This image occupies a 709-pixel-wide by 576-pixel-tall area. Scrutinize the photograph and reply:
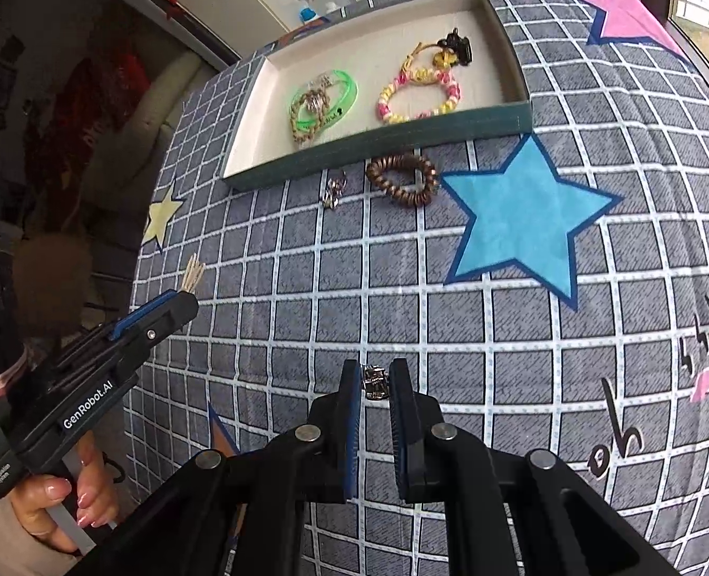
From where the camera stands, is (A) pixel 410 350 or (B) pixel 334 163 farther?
(B) pixel 334 163

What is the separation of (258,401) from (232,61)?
1368mm

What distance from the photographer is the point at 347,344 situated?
0.234 m

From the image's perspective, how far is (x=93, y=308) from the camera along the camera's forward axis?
1.487 m

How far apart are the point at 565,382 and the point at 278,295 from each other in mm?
230

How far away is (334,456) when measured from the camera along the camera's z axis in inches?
2.79

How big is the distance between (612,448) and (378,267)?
8.15 inches

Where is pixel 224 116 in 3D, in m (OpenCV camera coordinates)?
(-0.199, -0.258, 0.412)

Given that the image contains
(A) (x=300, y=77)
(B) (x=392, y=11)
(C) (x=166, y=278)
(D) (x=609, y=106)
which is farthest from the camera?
(C) (x=166, y=278)

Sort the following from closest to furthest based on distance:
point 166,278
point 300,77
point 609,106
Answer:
point 609,106, point 300,77, point 166,278

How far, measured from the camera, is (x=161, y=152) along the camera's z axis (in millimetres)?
1028

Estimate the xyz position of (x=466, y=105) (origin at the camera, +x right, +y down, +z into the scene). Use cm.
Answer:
(9.0, -15.1, 22.6)

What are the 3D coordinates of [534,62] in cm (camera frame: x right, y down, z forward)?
(15.9, -20.5, 20.6)

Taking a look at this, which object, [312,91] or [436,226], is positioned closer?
[436,226]

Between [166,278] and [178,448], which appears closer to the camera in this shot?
[178,448]

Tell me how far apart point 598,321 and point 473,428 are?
104mm

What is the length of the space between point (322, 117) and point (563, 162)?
0.690 ft

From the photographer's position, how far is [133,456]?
36.1 centimetres

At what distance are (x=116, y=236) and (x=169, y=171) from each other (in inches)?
58.32

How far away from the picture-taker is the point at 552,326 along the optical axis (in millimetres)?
171

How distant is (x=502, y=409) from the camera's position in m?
0.174

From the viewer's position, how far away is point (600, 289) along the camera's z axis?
0.159 meters

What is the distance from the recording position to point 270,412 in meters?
0.255
